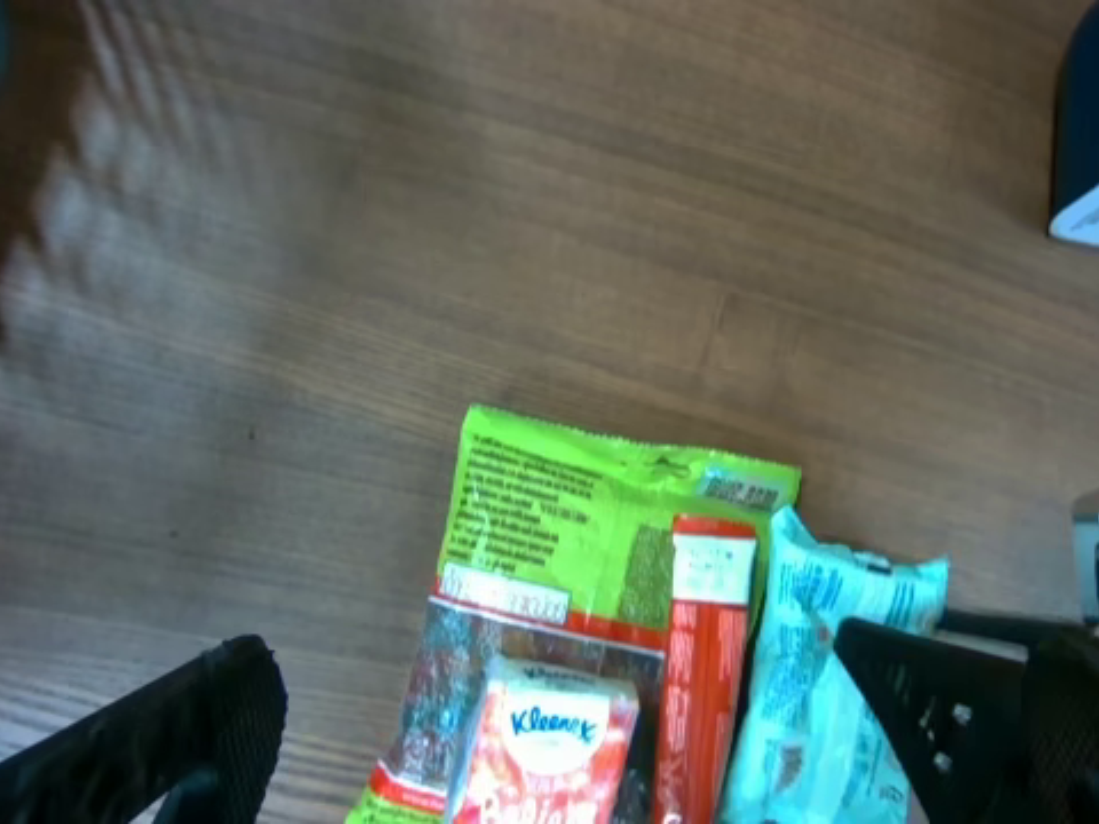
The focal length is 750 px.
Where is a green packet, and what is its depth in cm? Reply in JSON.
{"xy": [571, 495], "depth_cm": 28.8}
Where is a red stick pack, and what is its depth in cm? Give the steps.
Pixel: (704, 644)
Edges: (668, 669), (741, 674)
Size in the image = √((741 − 668)² + (674 − 669)²) = 73 px
True size ≈ 2.8 cm
Distance = focal length × true size ÷ size in the image = 750 × 2.8 ÷ 73 = 28.8 cm
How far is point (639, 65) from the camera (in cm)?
33.1
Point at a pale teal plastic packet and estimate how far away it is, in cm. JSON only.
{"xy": [816, 774], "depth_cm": 28.5}
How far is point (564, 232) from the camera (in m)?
0.317
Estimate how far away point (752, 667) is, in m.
0.290
